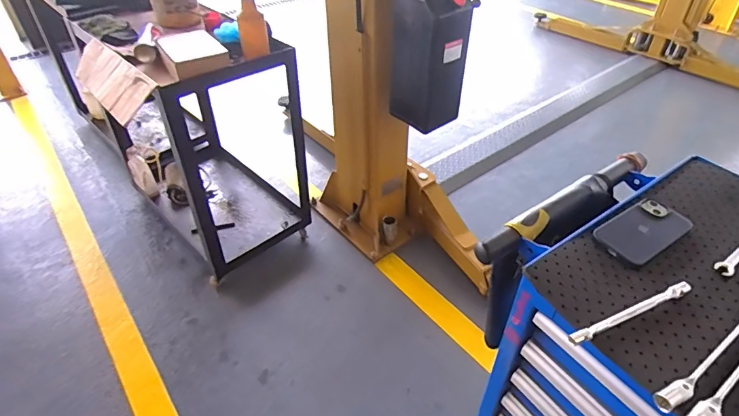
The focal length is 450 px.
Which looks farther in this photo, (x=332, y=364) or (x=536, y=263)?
(x=332, y=364)

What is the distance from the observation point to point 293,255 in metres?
1.91

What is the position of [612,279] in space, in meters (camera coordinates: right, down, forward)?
(0.317, 0.093, 0.574)

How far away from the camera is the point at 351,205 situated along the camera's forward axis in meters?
1.98

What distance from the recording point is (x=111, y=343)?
5.432 feet

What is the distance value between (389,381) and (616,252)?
3.409ft

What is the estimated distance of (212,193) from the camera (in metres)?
2.16

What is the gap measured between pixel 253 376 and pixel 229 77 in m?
0.98

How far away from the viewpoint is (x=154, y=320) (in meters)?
1.71

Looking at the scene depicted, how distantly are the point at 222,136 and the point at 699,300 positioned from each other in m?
2.30

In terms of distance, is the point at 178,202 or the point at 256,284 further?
the point at 178,202

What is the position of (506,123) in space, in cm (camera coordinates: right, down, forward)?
(85.1, -52.6, 270.9)

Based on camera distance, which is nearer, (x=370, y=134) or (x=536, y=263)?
(x=536, y=263)

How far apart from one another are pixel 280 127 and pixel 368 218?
1.19 meters

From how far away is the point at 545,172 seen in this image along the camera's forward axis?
2.31 m

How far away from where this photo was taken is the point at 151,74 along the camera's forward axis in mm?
1475

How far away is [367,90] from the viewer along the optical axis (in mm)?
1572

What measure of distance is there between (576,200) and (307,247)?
1387mm

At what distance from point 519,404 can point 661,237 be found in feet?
1.18

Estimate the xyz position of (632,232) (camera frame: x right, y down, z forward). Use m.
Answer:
(0.379, 0.034, 0.629)

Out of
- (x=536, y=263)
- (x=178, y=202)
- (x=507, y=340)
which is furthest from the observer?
(x=178, y=202)

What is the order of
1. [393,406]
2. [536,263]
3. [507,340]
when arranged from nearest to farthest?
[536,263] < [507,340] < [393,406]

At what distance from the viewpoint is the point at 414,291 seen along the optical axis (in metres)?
1.83
